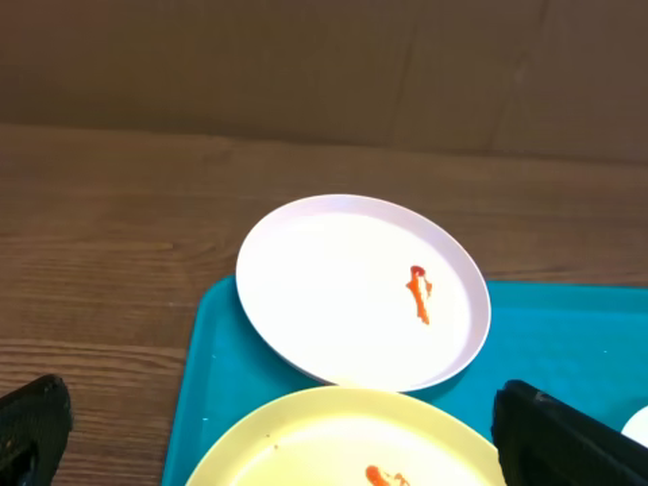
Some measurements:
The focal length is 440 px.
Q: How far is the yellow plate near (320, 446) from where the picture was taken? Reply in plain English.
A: Roughly 245 mm from the viewpoint.
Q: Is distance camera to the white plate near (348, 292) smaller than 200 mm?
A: no
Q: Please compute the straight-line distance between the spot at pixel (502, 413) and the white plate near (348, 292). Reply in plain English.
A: It's about 247 mm.
